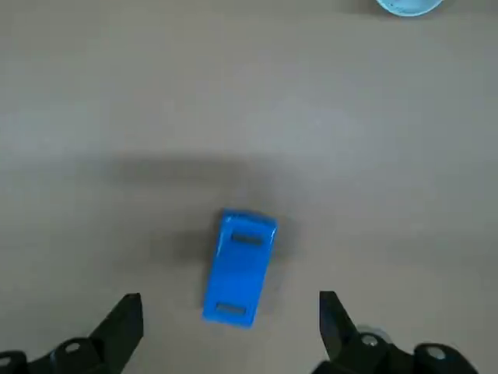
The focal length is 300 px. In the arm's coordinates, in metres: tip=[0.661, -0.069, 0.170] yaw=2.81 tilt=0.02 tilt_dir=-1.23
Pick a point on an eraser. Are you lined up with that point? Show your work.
Eraser: at (240, 266)
Going straight down, the gripper lands at: (243, 232)
Error right in the picture ≈ -0.004 m
Error up in the picture ≈ -0.034 m
Picture right, in the arm's axes = (cos(yaw), sin(yaw)) = (cos(2.81), sin(2.81)) = (-0.946, 0.326)
Picture up, in the arm's axes = (-sin(yaw), cos(yaw)) = (-0.326, -0.946)
Move = error right · picture right + error up · picture up = -0.004 · (-0.946, 0.326) + (-0.034) · (-0.326, -0.946) = (0.015, 0.031) m
Target = tip + move = (0.661, -0.069) + (0.015, 0.031) = (0.676, -0.038) m
Length of the move = √(0.015² + 0.031²) = 0.034 m
Lined up (within 0.02 m)? 0.034 ≥ 0.02, so no
